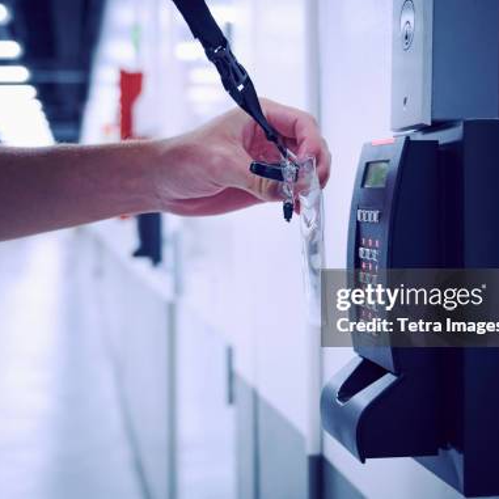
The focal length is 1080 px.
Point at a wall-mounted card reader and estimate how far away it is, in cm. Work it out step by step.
Position in the image: (373, 248)
Edges: (381, 455), (400, 138)
Apparent size = sqrt((400 - 381)**2 + (455 - 138)**2) = 318 px
Real size ~ 27.9 cm
Distance from the camera = focal length * real size / apparent size = 1080 * 27.9 / 318 = 94.8 cm
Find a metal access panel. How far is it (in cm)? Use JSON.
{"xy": [445, 39], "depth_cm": 94.3}
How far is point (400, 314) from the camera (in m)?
0.946
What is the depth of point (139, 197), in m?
1.281
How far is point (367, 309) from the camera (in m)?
0.975
